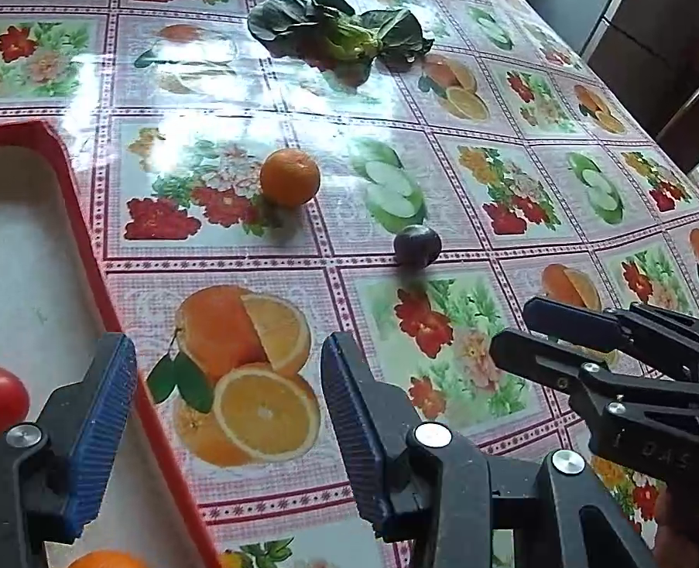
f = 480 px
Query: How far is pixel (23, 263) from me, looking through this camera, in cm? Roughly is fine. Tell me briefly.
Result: In camera coordinates, pixel (23, 263) has a depth of 19cm.
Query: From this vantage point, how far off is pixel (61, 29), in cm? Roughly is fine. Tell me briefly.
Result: From the viewpoint of this photo, pixel (61, 29) is 28cm away.
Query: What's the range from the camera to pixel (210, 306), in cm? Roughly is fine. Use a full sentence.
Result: The distance from the camera to pixel (210, 306) comes out to 22cm.
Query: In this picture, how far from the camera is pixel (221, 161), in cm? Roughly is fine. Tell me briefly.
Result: Measured from the camera, pixel (221, 161) is 28cm away.
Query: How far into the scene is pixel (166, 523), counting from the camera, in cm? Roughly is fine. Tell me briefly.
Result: Looking through the camera, pixel (166, 523) is about 16cm away.
